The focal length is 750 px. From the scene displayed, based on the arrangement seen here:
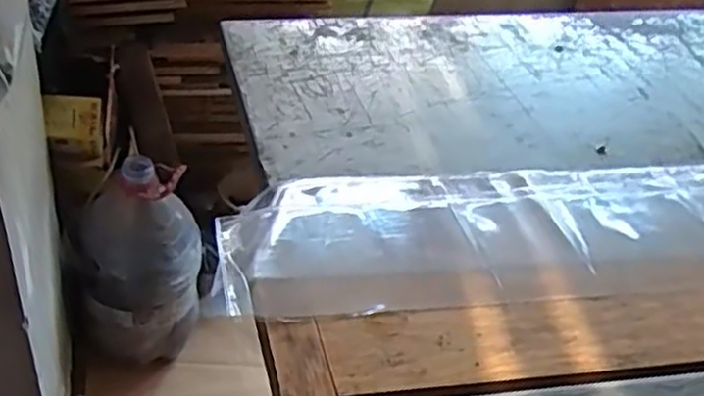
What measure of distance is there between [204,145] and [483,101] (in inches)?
41.19

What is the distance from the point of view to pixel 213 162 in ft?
5.911

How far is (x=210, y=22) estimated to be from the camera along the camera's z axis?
5.135 ft

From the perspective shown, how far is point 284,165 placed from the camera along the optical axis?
682 millimetres

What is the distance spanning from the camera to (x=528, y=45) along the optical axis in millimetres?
931

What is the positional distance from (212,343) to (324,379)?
1.097 meters

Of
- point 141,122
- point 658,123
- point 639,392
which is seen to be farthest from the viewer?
point 141,122

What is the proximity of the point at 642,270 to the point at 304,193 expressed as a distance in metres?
0.280

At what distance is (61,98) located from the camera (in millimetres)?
1247

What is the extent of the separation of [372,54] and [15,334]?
0.587 metres

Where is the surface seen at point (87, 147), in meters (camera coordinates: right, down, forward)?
(-0.467, -0.090, 1.279)

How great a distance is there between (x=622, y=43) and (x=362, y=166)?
0.445 metres

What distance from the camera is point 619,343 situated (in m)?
0.552

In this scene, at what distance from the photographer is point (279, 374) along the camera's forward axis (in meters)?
0.482

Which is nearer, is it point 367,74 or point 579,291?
point 579,291

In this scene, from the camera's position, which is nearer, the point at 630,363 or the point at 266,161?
the point at 630,363

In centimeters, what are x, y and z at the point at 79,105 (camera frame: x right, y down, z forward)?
(-46.9, -16.1, 125.0)

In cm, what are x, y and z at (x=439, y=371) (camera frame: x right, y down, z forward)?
(5.8, 11.7, 50.6)

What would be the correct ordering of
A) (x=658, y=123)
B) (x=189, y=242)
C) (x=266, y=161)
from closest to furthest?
1. (x=266, y=161)
2. (x=658, y=123)
3. (x=189, y=242)

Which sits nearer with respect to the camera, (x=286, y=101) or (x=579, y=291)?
(x=579, y=291)

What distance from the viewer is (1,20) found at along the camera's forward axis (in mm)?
767

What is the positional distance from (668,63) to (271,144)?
510 millimetres

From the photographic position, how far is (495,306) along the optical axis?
564 mm
